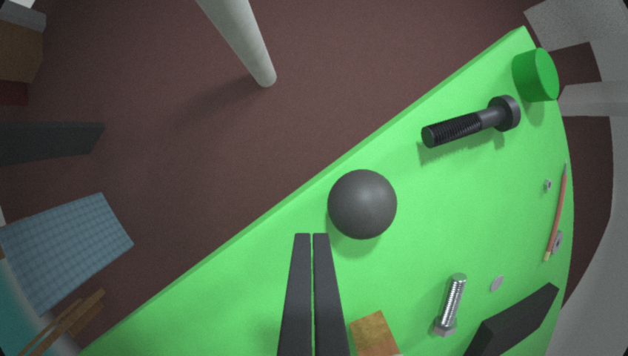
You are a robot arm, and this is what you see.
From where the picture was taken, the cylinder at pixel [534, 76] is about 11.6 centimetres away.
The actual distance between the pen at pixel [557, 213] and the block at pixel [373, 336] is close to 30.2 centimetres.
The Euclidean distance from the coin at pixel [496, 282] to the bolt at pixel [474, 122] measures 20.0 centimetres.
